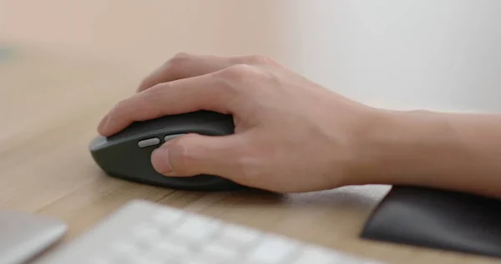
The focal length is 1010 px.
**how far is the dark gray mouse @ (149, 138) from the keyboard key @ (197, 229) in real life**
10.0 cm.

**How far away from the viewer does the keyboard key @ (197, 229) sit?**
49.9 cm.

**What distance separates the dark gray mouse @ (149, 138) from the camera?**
58.3 cm.

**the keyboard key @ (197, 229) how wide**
1.3 cm.

